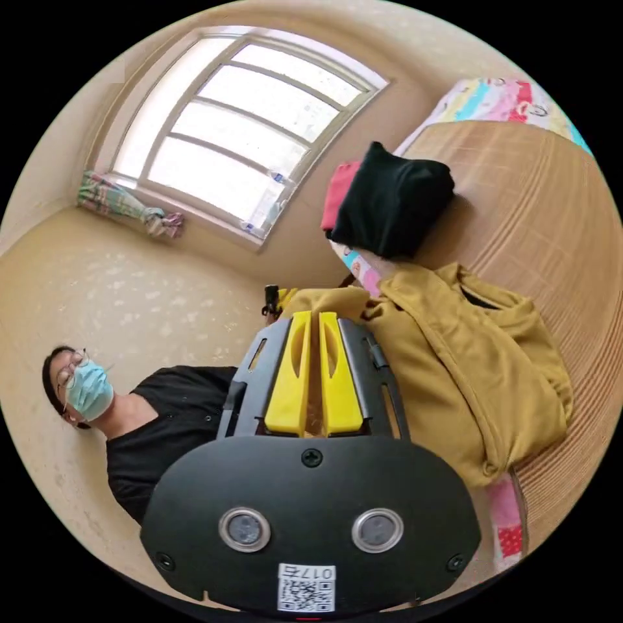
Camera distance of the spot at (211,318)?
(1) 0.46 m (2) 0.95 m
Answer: 2
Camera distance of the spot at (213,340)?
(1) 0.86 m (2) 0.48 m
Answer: 1
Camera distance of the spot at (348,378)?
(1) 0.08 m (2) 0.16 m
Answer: 1
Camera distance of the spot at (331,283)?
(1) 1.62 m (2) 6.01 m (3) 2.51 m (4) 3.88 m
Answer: 1
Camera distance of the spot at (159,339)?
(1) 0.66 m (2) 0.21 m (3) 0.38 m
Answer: 1
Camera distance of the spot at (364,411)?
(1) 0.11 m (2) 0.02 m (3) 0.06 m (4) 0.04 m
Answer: 3
